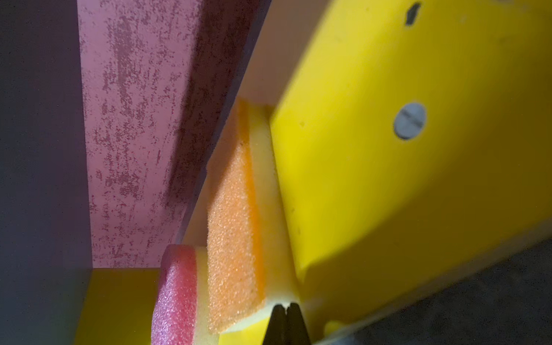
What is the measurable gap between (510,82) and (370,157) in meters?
0.038

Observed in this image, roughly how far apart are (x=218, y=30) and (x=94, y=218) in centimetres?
44.5

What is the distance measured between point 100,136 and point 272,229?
0.377 meters

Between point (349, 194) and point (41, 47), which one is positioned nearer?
point (349, 194)

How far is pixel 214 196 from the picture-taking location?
0.533 feet

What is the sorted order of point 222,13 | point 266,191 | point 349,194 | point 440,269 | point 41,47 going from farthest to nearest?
point 222,13 → point 41,47 → point 266,191 → point 349,194 → point 440,269

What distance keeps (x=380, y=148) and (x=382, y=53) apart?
0.031 metres

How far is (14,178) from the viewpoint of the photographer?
0.488 ft

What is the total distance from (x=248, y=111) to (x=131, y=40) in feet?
0.760

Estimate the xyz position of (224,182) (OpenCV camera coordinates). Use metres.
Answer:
(-0.031, 0.006, 0.151)

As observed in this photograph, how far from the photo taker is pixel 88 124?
35.9 centimetres

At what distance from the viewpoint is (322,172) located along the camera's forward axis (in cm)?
10.4

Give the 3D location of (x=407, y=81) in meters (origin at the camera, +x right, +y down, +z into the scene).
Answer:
(0.040, -0.026, 0.075)

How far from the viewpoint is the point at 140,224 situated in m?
0.562

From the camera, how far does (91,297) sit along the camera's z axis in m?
0.373

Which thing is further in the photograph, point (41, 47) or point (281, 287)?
point (41, 47)

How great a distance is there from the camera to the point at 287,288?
4.05 inches

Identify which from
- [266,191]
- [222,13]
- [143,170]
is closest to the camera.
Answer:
[266,191]

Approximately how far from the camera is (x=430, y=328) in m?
0.064

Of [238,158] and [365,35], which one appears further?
[238,158]

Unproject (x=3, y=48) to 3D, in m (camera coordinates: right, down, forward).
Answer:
(-0.131, -0.056, 0.123)

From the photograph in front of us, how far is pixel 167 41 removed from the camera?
30.0 centimetres

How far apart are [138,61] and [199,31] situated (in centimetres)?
8.4
